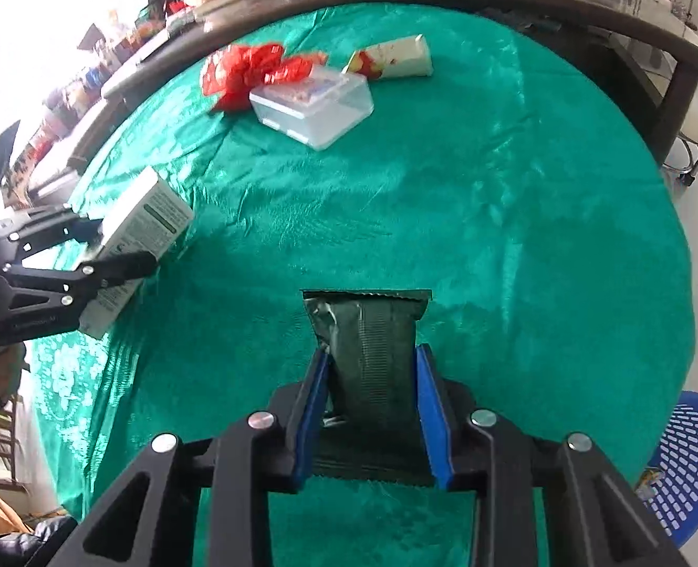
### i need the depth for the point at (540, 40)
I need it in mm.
About 516 mm.

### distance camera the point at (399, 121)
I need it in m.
About 0.211 m.

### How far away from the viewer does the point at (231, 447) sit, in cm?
About 6.6 cm.

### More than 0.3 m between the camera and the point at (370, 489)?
Nope.

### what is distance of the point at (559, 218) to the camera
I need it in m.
About 0.153 m.

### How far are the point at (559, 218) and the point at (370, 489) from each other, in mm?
About 173 mm.

